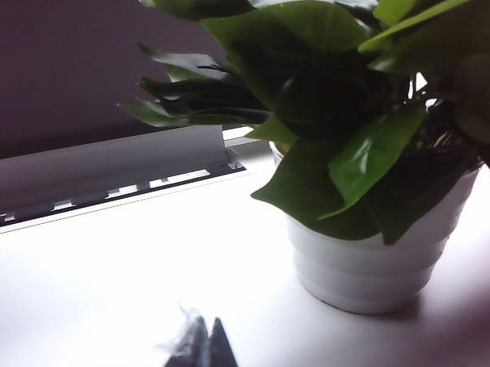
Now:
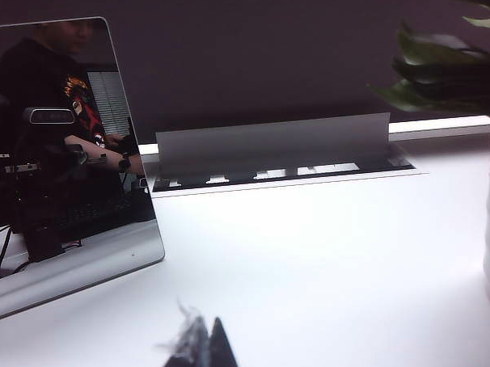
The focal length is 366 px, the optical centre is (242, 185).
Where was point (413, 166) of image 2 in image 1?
[246, 168]
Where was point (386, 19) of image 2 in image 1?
[202, 35]
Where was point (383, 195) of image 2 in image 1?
[218, 198]
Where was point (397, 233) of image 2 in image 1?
[227, 232]
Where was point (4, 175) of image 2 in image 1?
out of view
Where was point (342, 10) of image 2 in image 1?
[159, 27]
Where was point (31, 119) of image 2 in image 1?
out of view
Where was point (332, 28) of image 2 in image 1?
[153, 44]
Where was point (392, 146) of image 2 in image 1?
[229, 151]
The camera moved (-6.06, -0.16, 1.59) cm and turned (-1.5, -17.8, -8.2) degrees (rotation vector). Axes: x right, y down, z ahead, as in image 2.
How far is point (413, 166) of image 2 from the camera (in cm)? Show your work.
Match in image 1: (246, 168)
Lens distortion: small
Corrected for the turn = (246, 168) rotated by (1.5, 17.8, 8.2) degrees = (367, 166)
Parallax in x = 367 - 413 = -46 px
Pixels from centre = 367 - 242 = 125 px
Depth = (focal length * move right - pixels from centre * move ahead) / parallax = (366 * (-6.06) - 125 * 1.59) / (-46) = (-2217.96 - 198.75) / (-46) = -2416.71 / (-46) = 52.5 cm
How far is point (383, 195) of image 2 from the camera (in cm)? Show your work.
Match in image 1: (218, 198)
Lens distortion: small
Corrected for the turn = (218, 198) rotated by (1.5, 17.8, 8.2) degrees = (332, 193)
Parallax in x = 332 - 383 = -51 px
Pixels from centre = 332 - 242 = 90 px
Depth = (focal length * move right - pixels from centre * move ahead) / parallax = (366 * (-6.06) - 90 * 1.59) / (-51) = (-2217.96 - 143.1) / (-51) = -2361.06 / (-51) = 46.3 cm
